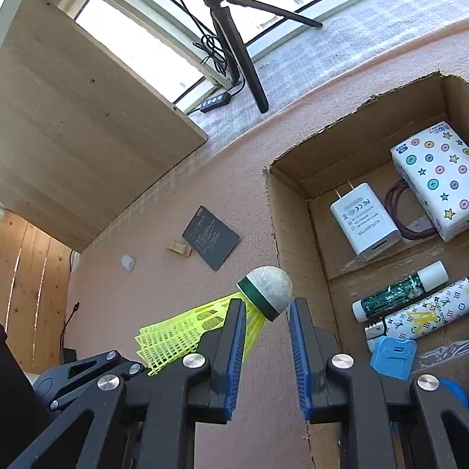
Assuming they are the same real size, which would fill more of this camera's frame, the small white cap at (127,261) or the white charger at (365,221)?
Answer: the white charger
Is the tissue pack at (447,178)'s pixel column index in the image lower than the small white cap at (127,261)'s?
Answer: no
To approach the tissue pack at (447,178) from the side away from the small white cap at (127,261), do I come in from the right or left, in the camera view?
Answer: right
